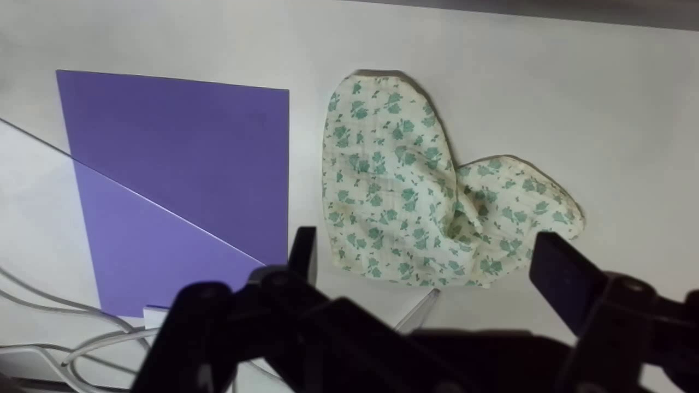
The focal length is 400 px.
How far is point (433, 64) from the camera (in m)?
0.42
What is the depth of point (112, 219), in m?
0.50
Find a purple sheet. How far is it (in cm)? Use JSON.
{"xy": [180, 142], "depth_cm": 46.3}
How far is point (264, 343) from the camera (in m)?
0.12
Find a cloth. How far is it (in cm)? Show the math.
Pixel: (390, 180)
Edges: (323, 135), (513, 270)
Span in the image = √((513 - 323)² + (270 - 135)²) = 233 px
Actual span ≈ 28.3 cm
Depth = focal length × actual span / span in the image = 400 × 28.3 / 233 = 48.6 cm
